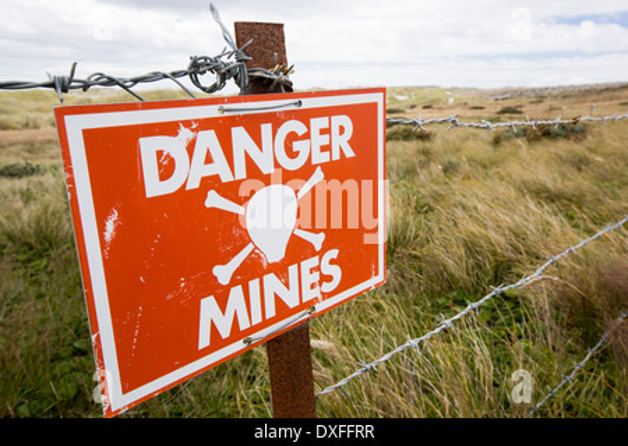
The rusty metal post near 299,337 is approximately 5.6 centimetres in width.
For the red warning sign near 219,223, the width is 36.5 centimetres.
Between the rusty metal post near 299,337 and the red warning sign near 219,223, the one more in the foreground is the red warning sign.
